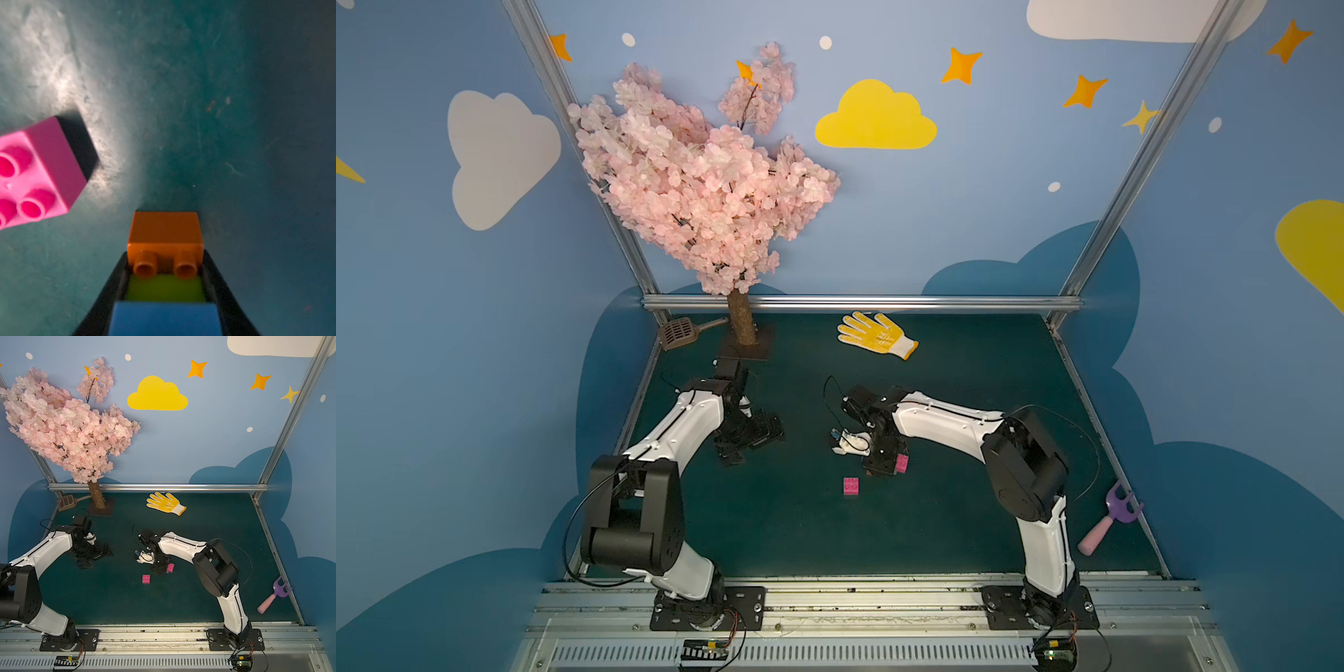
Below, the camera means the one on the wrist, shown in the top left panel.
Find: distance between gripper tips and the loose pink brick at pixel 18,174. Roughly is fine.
0.08 m

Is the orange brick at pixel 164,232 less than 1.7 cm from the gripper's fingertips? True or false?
false

